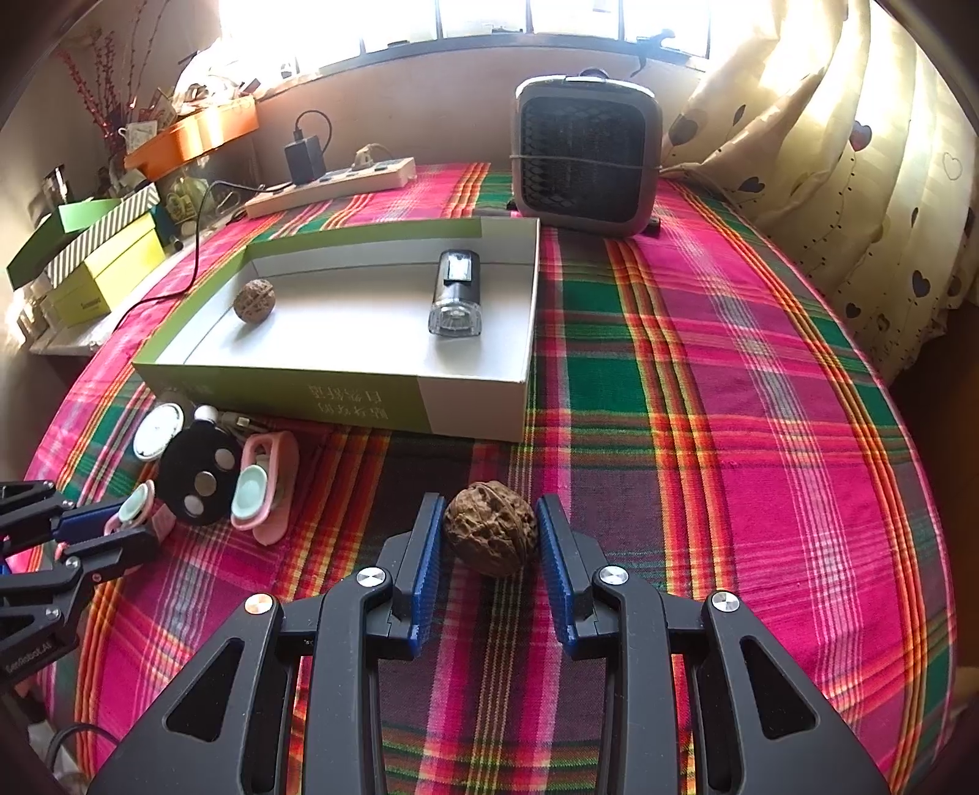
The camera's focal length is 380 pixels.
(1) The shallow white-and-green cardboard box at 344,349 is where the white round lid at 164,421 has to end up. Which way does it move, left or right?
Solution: Right
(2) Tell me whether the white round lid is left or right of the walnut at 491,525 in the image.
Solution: Left
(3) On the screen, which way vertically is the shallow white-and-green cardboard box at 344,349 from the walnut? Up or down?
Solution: Up
